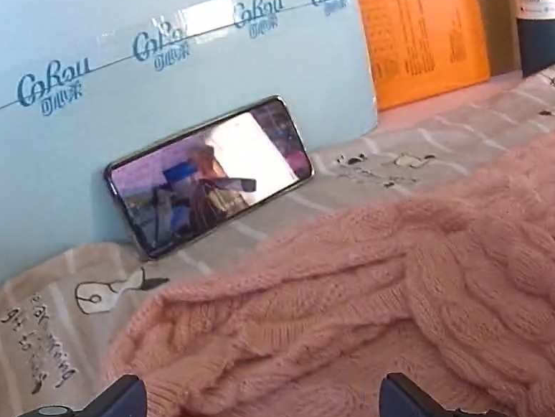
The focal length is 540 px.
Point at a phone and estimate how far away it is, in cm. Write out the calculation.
Position in the image: (204, 176)
Edges: (189, 130), (232, 219)
Apparent size = sqrt((232 - 189)**2 + (219 - 130)**2) = 99 px
Physical size ~ 7.3 cm
Distance = focal length * physical size / apparent size = 540 * 7.3 / 99 = 39.8 cm
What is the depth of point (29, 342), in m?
0.28
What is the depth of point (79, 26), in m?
0.32
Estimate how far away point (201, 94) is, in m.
0.39
